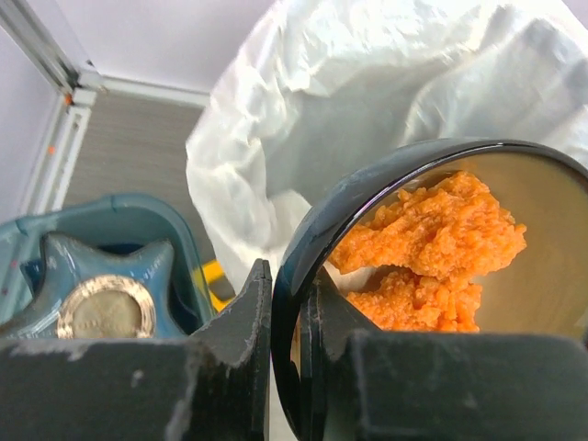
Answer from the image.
The distance between the lens and the spot at pixel [9, 252] is 42.9cm.
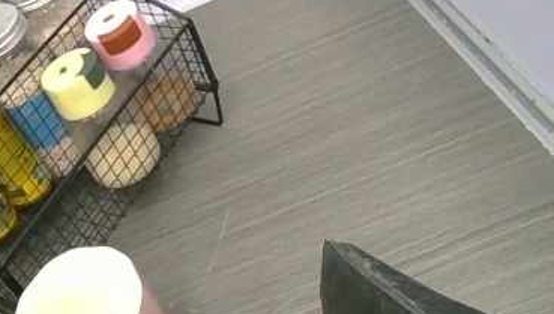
The distance between the lens and the spot at pixel [392, 77] is 59.9cm.
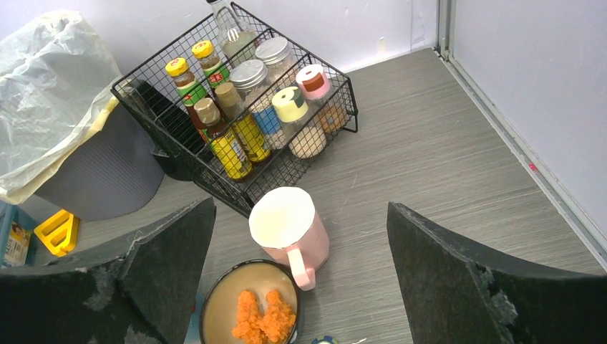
The distance between the lens and the spot at pixel [493, 175] is 44.2cm.
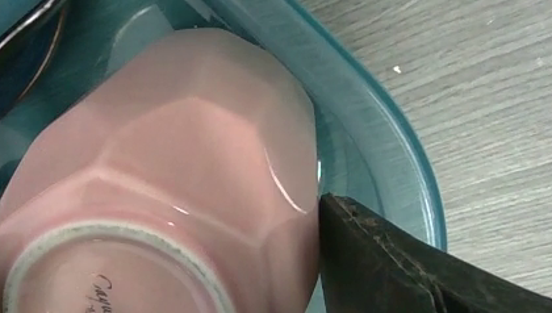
The distance between the lens and the spot at pixel [220, 74] is 13.7cm.
